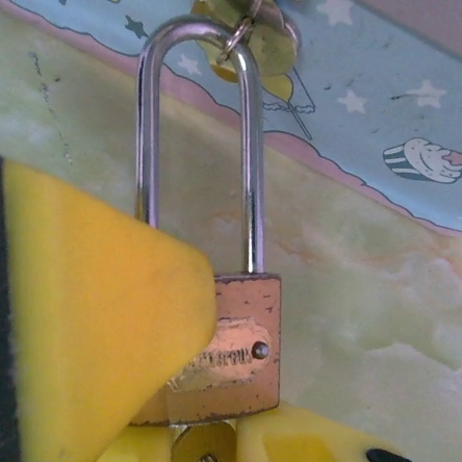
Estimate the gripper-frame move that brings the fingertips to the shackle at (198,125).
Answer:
Move 0.1 cm left, 5.5 cm up and 5.7 cm forward.
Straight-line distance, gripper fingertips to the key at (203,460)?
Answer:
I estimate 1.6 cm.
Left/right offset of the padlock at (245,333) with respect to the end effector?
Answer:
From here, 0.7 cm right.
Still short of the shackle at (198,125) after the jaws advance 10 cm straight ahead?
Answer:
Nope.
